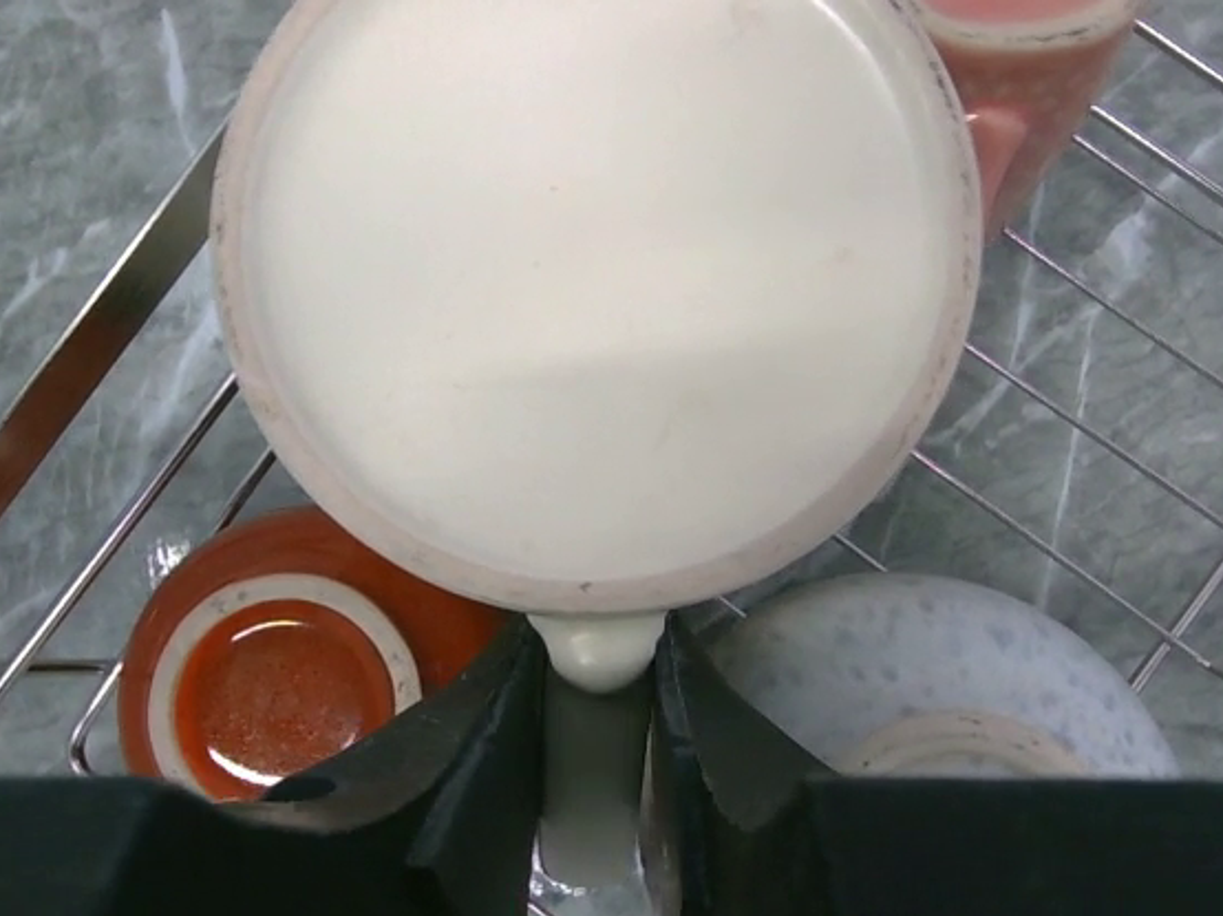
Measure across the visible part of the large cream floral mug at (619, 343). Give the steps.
Actual size ≈ 9.5 cm
Endpoints: (228, 343), (961, 343)
Size in pixels = 961 - 228 = 733 px
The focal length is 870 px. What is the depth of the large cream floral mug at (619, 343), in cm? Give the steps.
Distance = focal length * actual size / size in pixels = 870 * 9.5 / 733 = 11.3 cm
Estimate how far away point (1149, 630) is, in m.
0.241
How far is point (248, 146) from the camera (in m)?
0.114
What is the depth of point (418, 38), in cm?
11.3
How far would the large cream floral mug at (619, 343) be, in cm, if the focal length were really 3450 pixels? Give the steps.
Distance = focal length * actual size / size in pixels = 3450 * 9.5 / 733 = 44.7 cm
